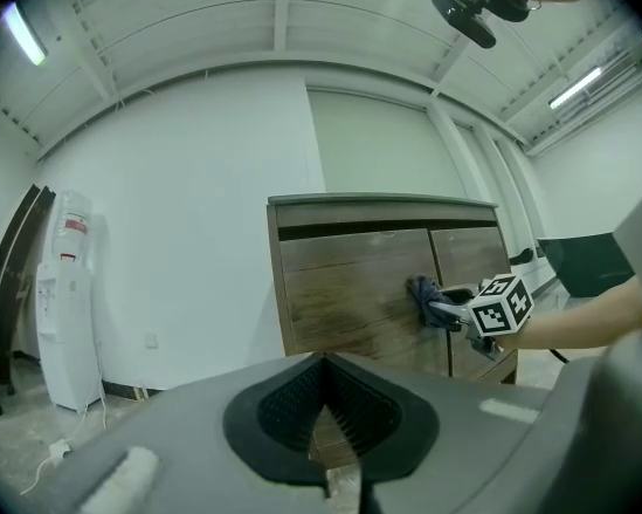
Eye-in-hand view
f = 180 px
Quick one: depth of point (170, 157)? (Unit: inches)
Around 34 inches.
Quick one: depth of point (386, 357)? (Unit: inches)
Around 13 inches.
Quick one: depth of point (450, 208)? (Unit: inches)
Around 17 inches.
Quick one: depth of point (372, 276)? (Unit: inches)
Around 14 inches.
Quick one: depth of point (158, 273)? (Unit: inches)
Around 28 inches.
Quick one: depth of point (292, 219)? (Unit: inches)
Around 14 inches.
